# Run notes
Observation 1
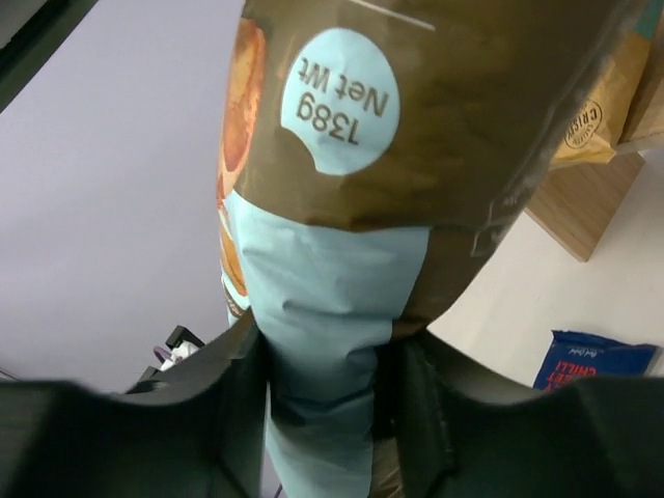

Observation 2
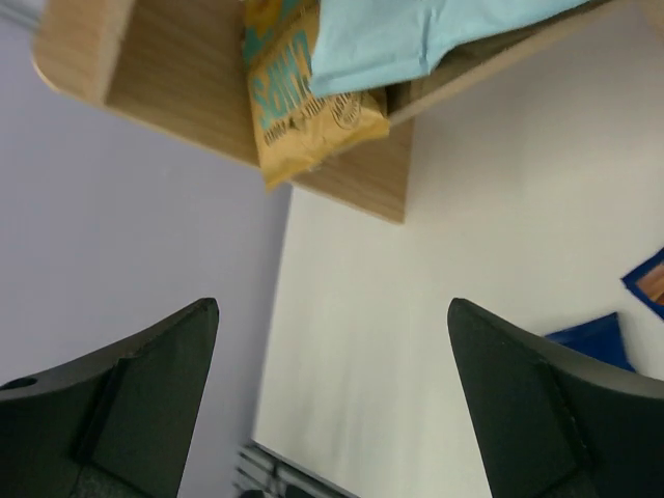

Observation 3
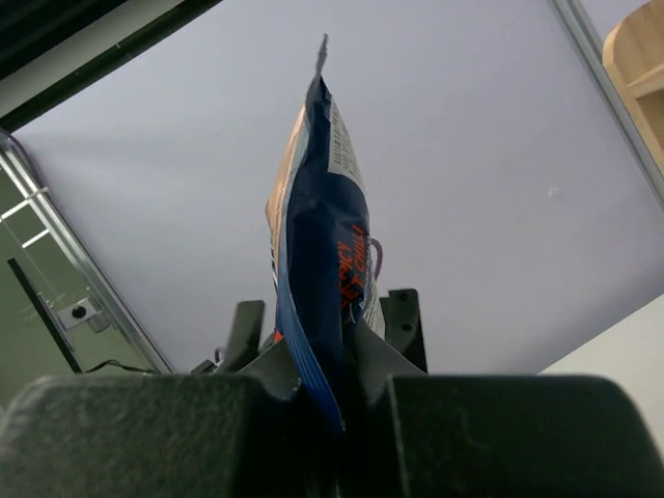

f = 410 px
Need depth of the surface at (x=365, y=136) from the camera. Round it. about 78 centimeters
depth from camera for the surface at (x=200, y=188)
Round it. about 78 centimeters
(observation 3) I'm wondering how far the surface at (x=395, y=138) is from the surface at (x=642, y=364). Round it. about 57 centimeters
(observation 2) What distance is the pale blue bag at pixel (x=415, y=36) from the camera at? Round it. about 26 centimeters
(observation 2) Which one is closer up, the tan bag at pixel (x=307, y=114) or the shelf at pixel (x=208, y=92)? the tan bag
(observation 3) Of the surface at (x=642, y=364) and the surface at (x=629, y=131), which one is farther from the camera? the surface at (x=629, y=131)
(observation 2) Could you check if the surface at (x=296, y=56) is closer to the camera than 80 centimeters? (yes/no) yes
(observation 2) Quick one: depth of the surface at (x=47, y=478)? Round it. about 6 centimeters
